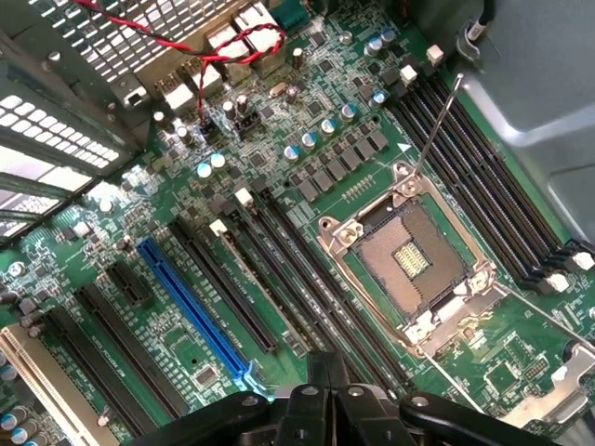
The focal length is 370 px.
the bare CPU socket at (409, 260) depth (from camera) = 22 centimeters
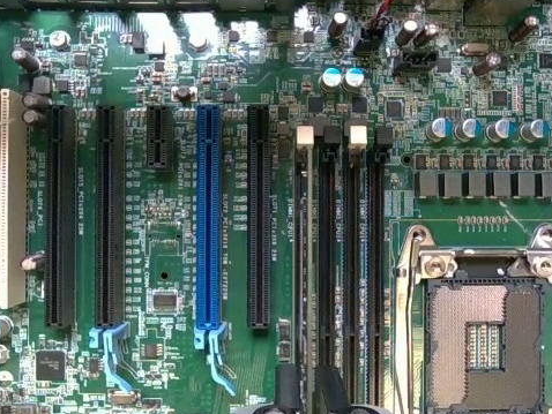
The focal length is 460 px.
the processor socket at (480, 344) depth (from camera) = 19 centimeters
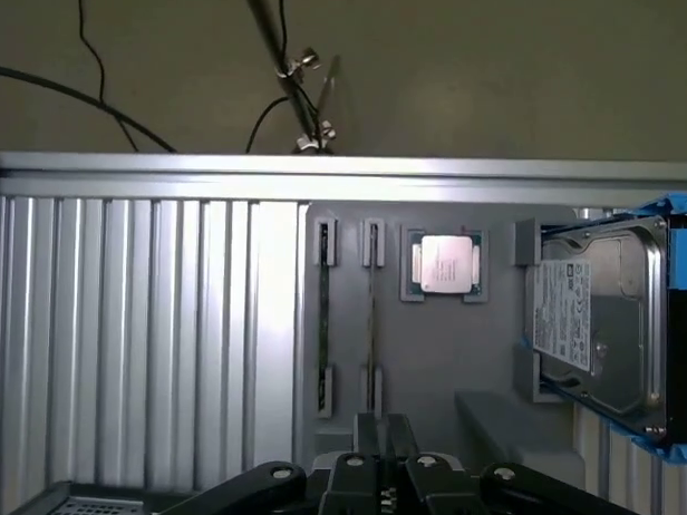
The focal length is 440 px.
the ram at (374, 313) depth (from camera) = 33 centimeters
